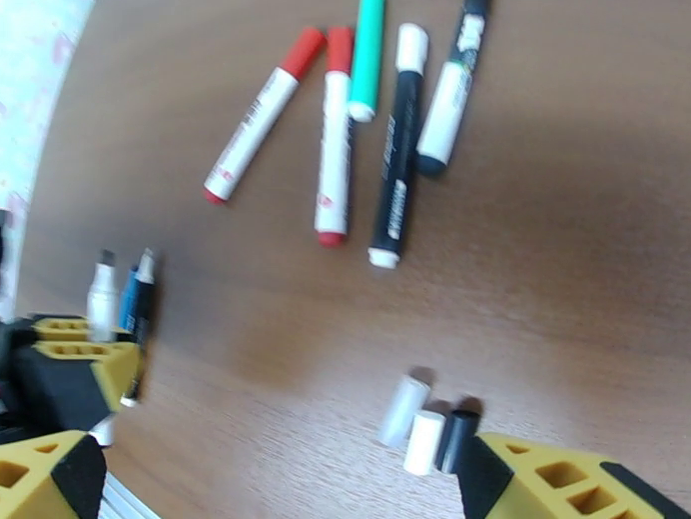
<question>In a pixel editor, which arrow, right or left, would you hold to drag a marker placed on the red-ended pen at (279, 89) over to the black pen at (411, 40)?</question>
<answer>right</answer>
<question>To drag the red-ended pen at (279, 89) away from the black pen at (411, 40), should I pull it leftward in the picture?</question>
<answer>yes</answer>
